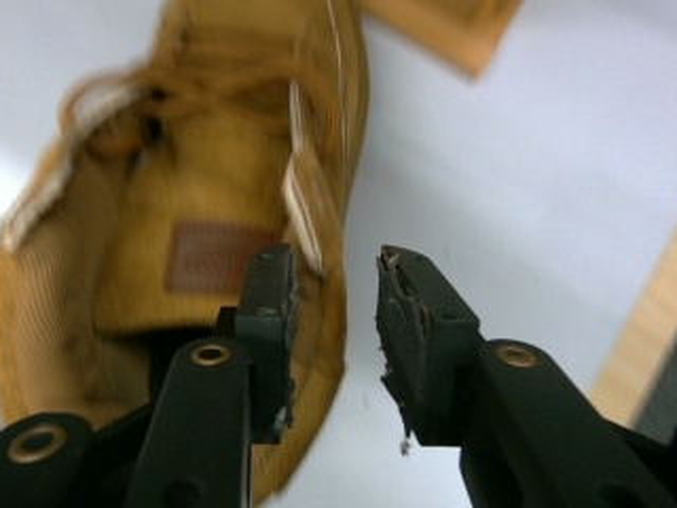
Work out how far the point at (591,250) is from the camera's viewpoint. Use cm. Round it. 27
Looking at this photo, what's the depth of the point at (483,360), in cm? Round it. 7
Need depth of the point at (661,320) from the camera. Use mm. 269
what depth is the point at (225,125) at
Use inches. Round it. 7
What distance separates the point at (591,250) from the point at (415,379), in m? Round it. 0.23
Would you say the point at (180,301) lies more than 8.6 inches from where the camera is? Nope.
